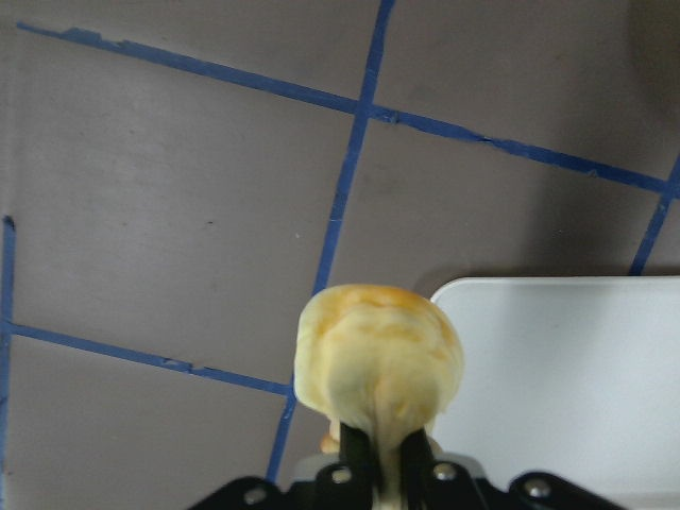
What's nearer the camera in this picture, the spot at pixel (82,50) or the spot at pixel (636,481)?

the spot at pixel (82,50)

In this picture, how far from the camera is the spot at pixel (291,366)? Use centimeters.

around 41.0 centimeters

Tell me the distance between the spot at pixel (82,50) and the spot at pixel (636,481). Use centimeters.

around 56.5 centimeters

